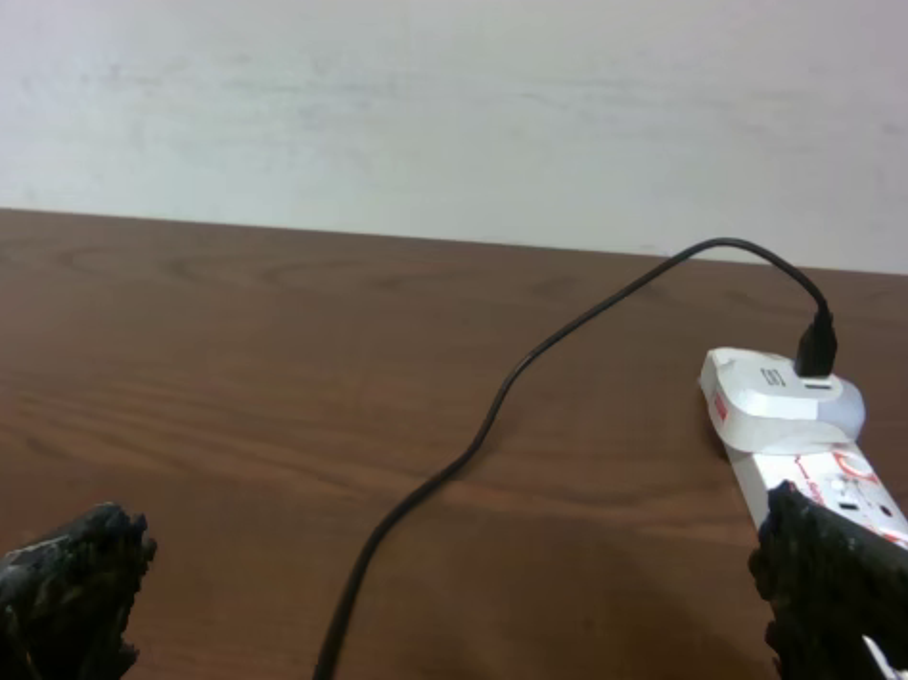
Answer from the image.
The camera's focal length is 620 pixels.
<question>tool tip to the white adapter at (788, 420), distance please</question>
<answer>~28 centimeters</answer>
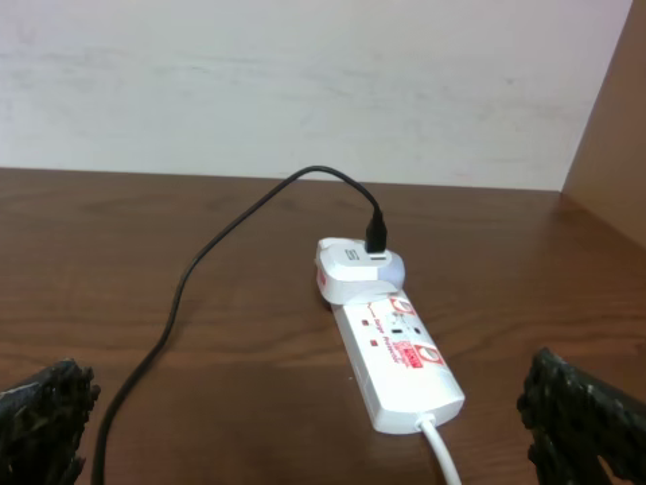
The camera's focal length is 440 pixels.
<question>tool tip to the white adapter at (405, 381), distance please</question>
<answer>~21 centimeters</answer>
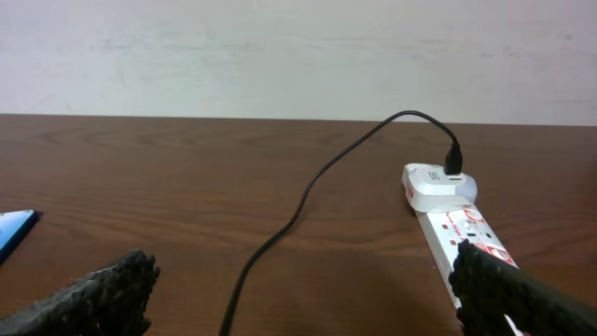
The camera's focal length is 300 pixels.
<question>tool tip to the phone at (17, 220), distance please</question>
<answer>~42 centimeters</answer>
